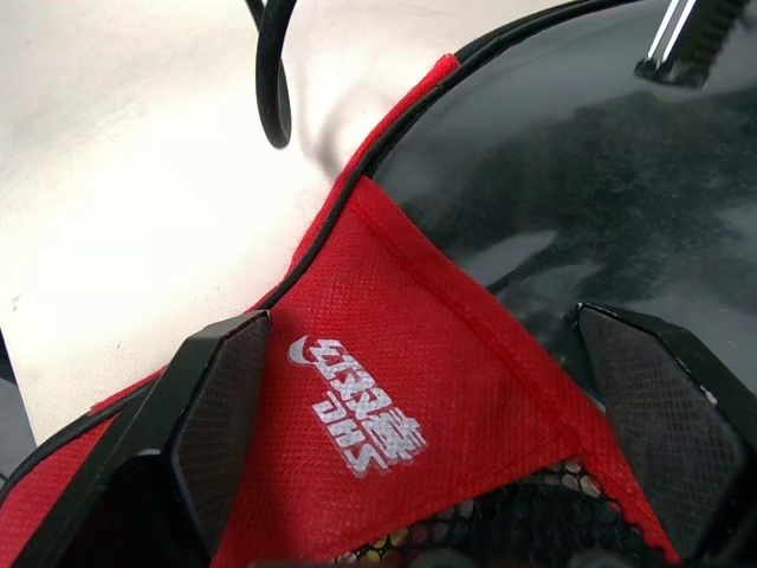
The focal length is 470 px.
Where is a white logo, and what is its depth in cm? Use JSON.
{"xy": [371, 432], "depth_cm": 8.9}
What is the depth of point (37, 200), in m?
0.162
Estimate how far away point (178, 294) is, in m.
0.133
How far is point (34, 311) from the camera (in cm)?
13.8
